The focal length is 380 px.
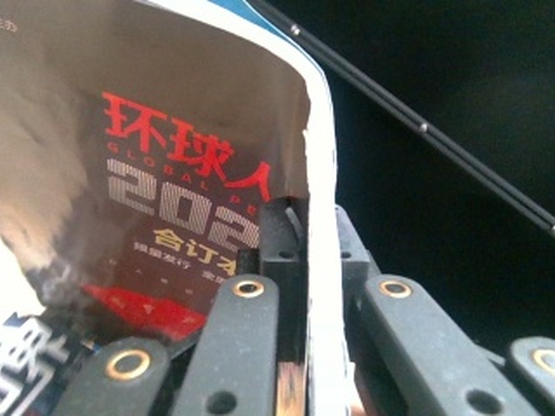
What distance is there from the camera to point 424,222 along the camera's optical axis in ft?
4.05

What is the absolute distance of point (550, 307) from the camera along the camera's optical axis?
1.17 m

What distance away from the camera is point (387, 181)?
4.063 feet

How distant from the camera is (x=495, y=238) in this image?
3.833 feet

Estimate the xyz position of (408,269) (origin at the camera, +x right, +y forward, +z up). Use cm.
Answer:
(44.4, 130.4, -21.0)

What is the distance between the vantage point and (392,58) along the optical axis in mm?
1116

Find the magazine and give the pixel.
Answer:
(151, 174)

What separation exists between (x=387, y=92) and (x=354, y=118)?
0.12 metres

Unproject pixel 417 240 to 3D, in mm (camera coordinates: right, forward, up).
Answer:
(458, 1262, -106)

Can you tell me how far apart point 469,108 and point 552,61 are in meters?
0.20

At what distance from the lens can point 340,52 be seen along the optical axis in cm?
117.1

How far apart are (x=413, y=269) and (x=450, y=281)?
0.384ft

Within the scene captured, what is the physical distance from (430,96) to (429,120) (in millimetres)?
70

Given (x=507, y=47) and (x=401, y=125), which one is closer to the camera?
(x=507, y=47)

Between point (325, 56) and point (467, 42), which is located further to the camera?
point (325, 56)

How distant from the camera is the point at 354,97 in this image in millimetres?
1200

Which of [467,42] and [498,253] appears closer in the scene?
[467,42]

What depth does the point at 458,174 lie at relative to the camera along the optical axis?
1.15m
